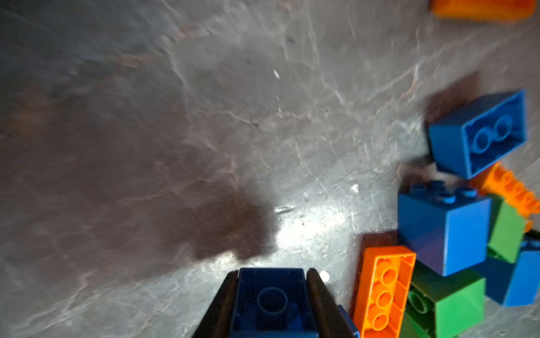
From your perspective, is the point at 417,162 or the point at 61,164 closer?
the point at 61,164

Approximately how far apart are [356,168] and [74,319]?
17.1cm

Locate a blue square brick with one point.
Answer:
[272,303]

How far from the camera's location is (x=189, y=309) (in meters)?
0.115

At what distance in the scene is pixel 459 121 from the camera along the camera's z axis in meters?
0.115

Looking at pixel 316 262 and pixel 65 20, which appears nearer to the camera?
pixel 65 20

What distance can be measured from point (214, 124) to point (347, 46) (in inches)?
3.25

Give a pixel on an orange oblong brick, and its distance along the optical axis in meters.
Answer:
[385, 294], 0.137 meters

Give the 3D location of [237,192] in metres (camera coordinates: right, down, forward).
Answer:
(-0.018, 0.012, 0.109)

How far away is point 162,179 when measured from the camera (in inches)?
3.90

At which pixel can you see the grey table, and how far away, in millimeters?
(174, 131), 96 millimeters

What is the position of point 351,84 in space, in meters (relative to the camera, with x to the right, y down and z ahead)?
(0.046, -0.045, 0.113)

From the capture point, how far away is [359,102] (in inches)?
4.57

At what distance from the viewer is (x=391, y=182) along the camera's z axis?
132 mm

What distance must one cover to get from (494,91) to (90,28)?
0.241 m

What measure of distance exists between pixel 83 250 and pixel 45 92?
0.222ft

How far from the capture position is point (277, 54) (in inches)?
3.98

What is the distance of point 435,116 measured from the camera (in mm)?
131

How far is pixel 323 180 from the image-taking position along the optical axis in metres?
0.120
